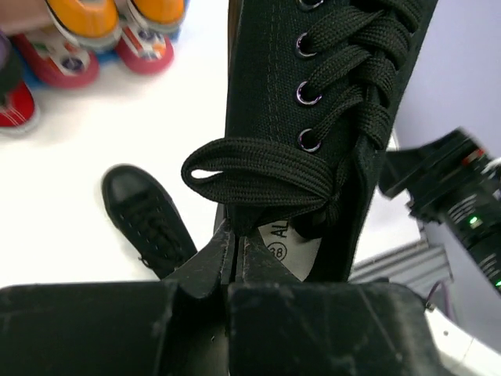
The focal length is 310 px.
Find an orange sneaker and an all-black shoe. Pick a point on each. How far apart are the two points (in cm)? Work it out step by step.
Orange sneaker: pixel (160, 16), depth: about 34.7 cm
All-black shoe: pixel (142, 209), depth: about 43.1 cm
Gap in the image plane: about 23.2 cm
Depth gap = 43.1 - 34.7 = 8.4 cm
Total distance = sqrt(gap in the image plane^2 + depth gap^2) = sqrt(23.2^2 + 8.4^2) = 24.7 cm
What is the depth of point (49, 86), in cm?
45.5
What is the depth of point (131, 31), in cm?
46.8
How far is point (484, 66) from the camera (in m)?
0.59
